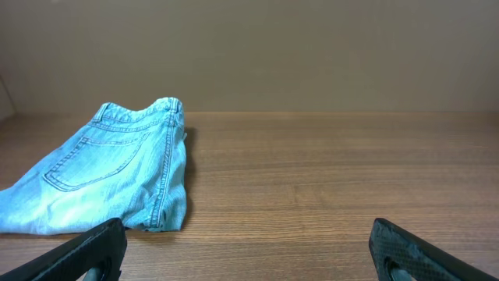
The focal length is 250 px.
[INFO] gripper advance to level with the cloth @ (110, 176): 22 centimeters
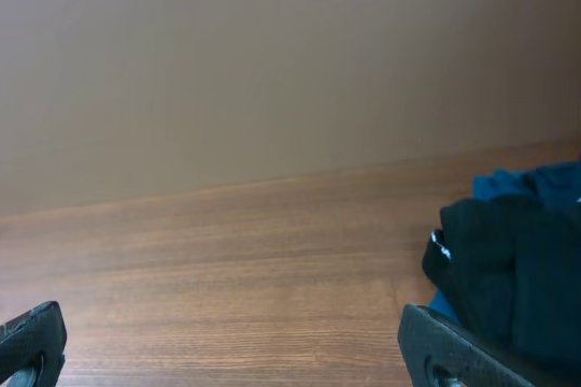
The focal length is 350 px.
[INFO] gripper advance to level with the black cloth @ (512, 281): 16 centimeters
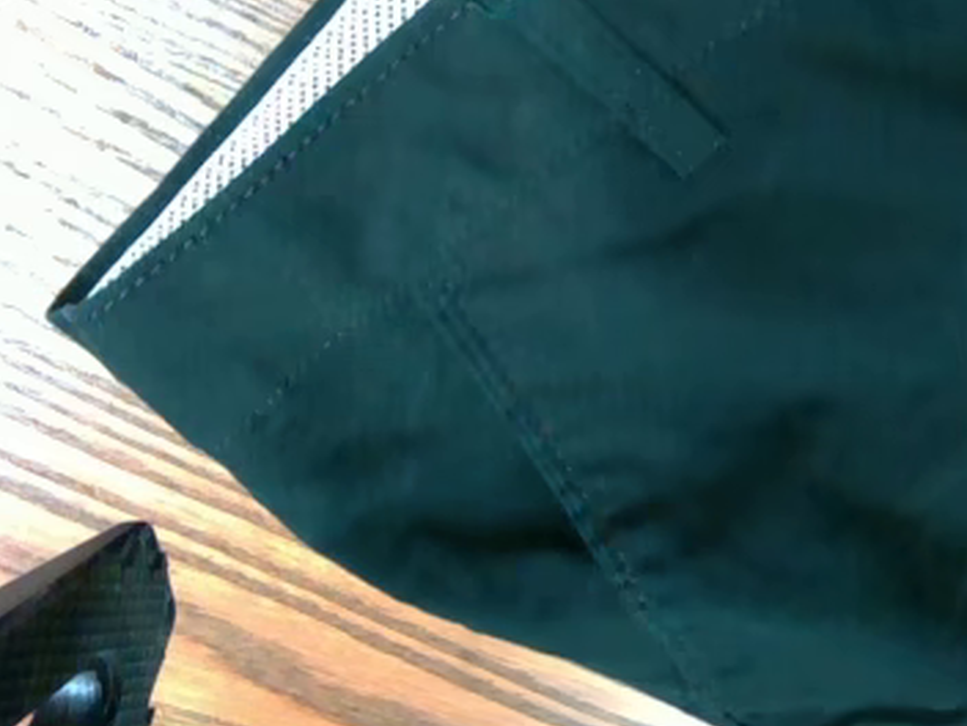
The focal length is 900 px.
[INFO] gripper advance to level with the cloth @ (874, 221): 9 centimeters
